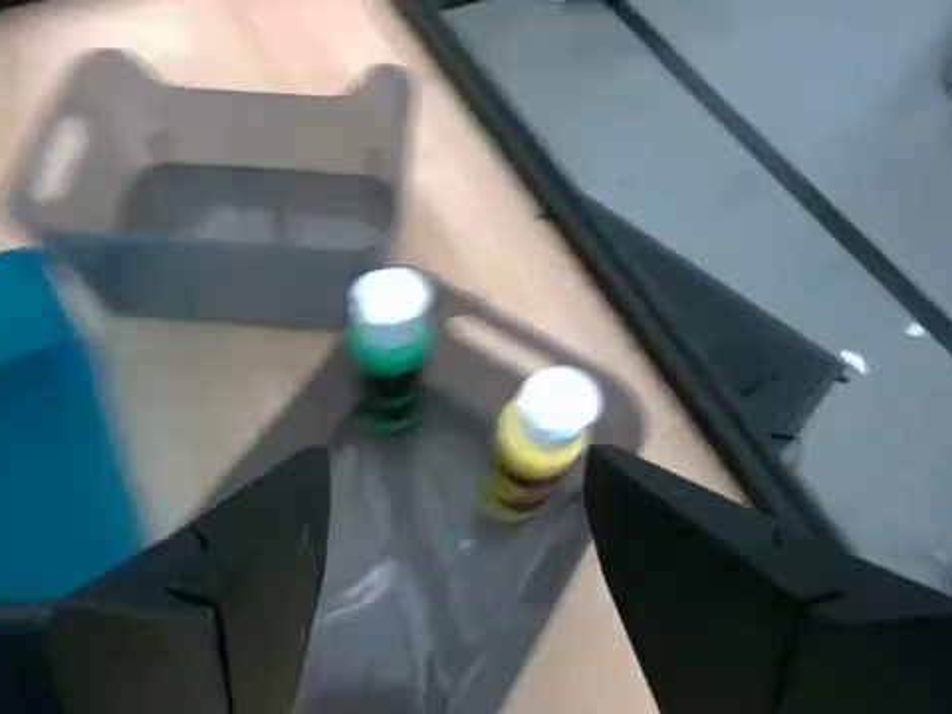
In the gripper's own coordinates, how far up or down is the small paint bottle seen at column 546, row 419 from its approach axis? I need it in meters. down by 0.047m
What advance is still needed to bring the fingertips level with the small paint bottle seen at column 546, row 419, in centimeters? 11.3cm
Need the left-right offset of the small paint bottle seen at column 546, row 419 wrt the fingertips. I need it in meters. right by 0.044m
